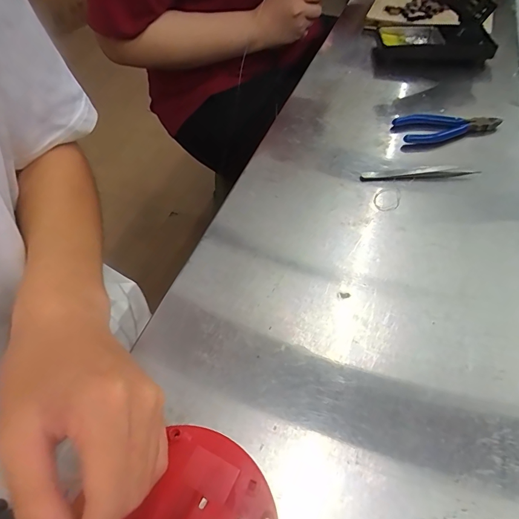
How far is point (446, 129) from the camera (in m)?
0.47
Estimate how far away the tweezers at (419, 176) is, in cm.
42.4
